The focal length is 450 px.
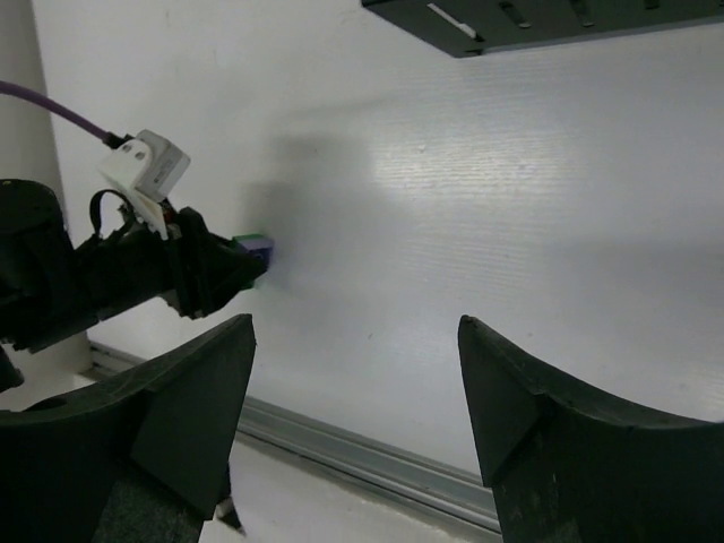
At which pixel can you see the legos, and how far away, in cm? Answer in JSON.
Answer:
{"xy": [258, 242], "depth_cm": 45.7}

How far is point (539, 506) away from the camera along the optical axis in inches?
3.03

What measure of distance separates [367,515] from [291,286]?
0.251 metres

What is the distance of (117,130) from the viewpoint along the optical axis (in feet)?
1.880

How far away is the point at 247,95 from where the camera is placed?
0.444 metres

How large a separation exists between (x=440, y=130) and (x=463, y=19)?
10.9cm

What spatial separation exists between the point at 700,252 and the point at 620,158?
0.249 feet

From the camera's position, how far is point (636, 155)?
280mm

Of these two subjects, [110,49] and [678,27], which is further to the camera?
[110,49]

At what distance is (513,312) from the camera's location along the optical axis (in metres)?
0.342

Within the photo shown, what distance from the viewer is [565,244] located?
12.31 inches

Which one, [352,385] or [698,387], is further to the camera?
[352,385]

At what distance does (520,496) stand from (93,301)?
0.330m

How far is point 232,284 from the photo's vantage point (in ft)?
1.375

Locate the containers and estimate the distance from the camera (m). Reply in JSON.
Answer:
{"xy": [532, 23], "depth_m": 0.245}

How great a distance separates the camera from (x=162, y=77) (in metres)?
0.507

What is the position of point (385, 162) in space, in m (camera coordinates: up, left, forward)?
(0.090, -0.011, 0.376)

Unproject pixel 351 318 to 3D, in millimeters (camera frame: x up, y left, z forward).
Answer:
(-48, 20, 427)

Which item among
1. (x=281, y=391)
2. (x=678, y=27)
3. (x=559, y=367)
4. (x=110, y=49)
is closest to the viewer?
(x=678, y=27)
